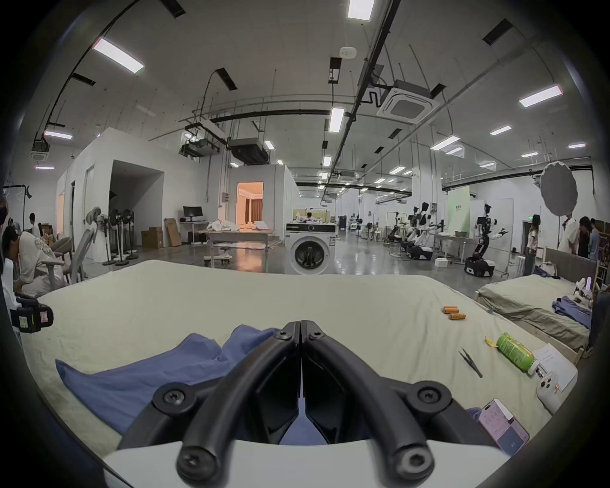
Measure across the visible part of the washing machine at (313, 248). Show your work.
Physical size ≈ 57.8 cm
Edge pixels: (285, 248), (334, 249)
Size in pixels = √((334 − 285)² + (249 − 248)²) = 49 px
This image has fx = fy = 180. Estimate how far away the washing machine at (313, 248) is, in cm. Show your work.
Distance = focal length × physical size / size in pixels = 180 × 57.8 / 49 = 212.3 cm
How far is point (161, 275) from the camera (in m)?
0.789
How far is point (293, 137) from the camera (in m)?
7.972
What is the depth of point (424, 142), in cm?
551.7
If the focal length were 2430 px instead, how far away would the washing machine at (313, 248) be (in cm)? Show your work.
Distance = focal length × physical size / size in pixels = 2430 × 57.8 / 49 = 2866.4 cm
